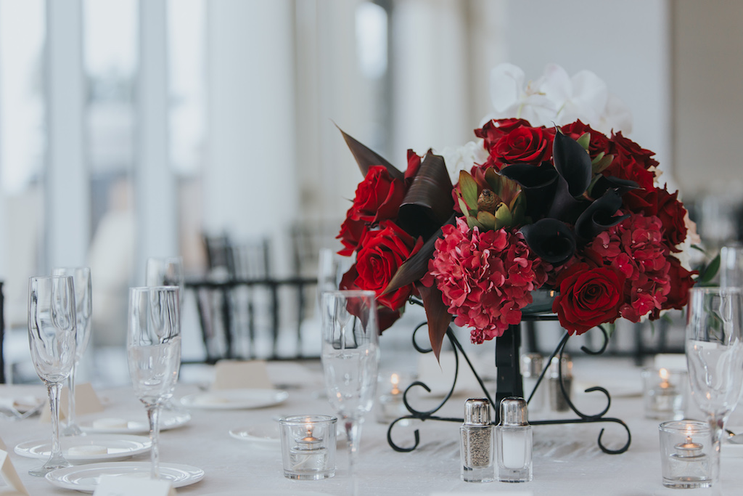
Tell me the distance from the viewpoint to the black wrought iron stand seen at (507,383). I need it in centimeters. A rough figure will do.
The depth is 140 cm.
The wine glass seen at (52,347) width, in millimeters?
Something like 46 mm.
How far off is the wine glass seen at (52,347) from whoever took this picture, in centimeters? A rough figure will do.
Maybe 131 cm.
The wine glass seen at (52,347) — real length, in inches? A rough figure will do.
That's around 8 in.
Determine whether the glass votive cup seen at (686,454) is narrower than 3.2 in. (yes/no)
Yes.
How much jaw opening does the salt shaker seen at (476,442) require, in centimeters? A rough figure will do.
Something like 3 cm.
